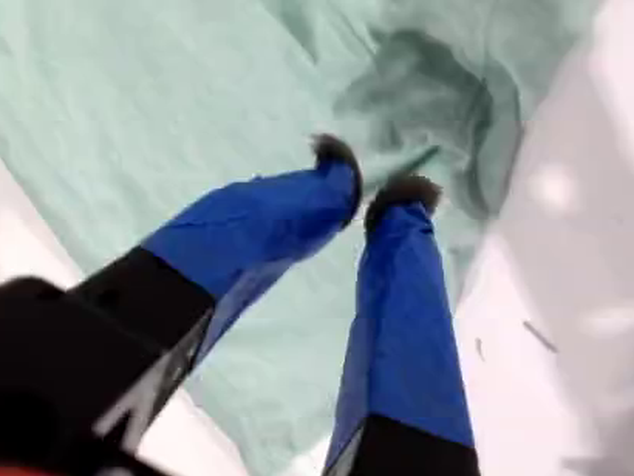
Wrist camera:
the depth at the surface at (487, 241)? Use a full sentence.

Looking through the camera, the surface at (487, 241) is about 294 mm away.

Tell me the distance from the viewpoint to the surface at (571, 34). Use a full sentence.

The distance between the lens and the surface at (571, 34) is 250 mm.

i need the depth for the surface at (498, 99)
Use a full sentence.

The depth of the surface at (498, 99) is 268 mm.

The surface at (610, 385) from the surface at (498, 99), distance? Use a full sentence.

The actual distance between the surface at (610, 385) and the surface at (498, 99) is close to 119 mm.

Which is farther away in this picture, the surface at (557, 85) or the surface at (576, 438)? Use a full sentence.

Ranking the surface at (557, 85) and the surface at (576, 438) by depth, the farther comes out as the surface at (576, 438).

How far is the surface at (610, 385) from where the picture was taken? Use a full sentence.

From where the picture was taken, the surface at (610, 385) is about 287 mm away.

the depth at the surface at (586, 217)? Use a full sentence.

In this image, the depth of the surface at (586, 217) is roughly 268 mm.

